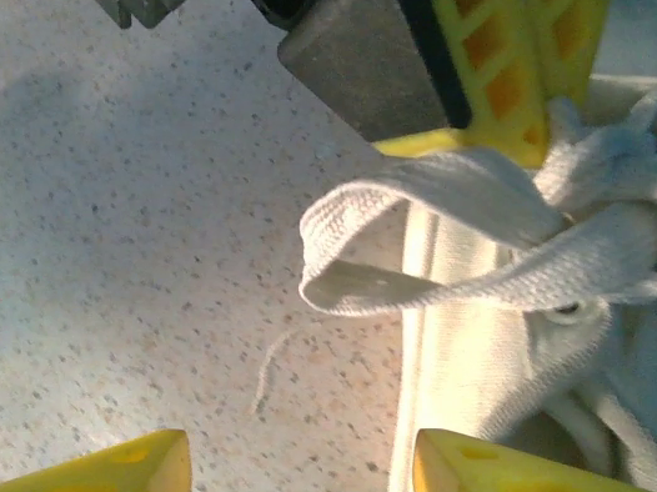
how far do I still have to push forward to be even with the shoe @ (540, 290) 1.0 inches
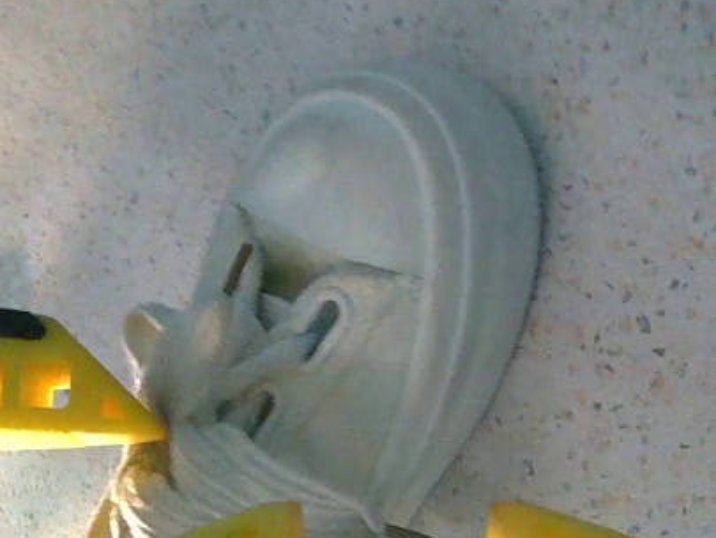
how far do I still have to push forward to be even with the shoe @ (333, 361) 3.0 inches
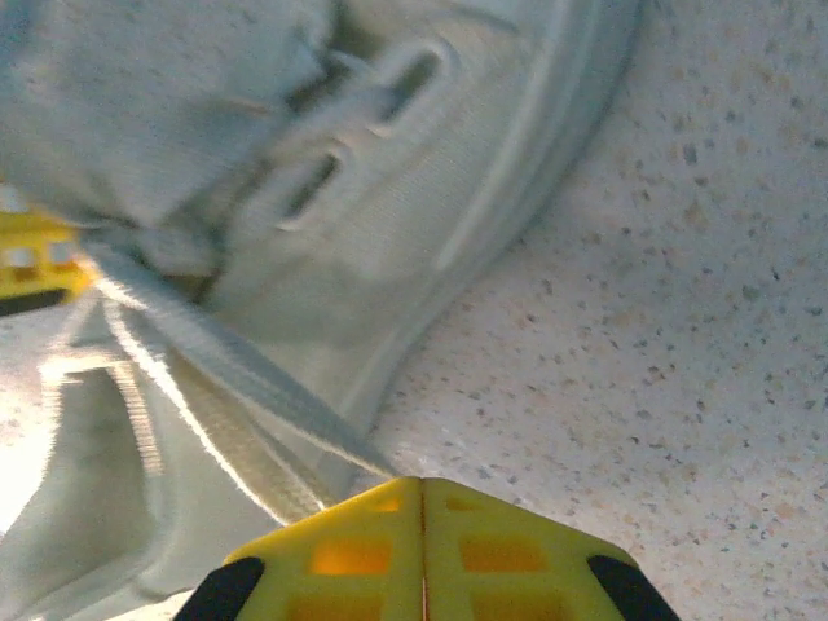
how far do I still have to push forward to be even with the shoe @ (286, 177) 1.9 inches
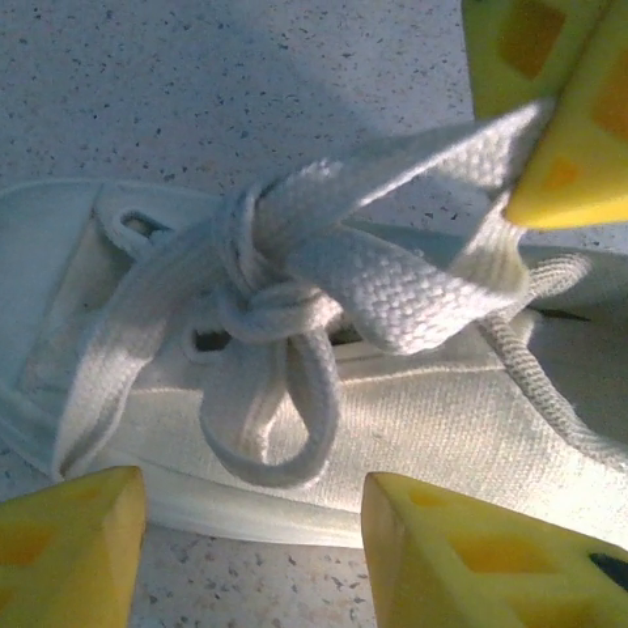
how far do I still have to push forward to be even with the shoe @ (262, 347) 0.8 inches
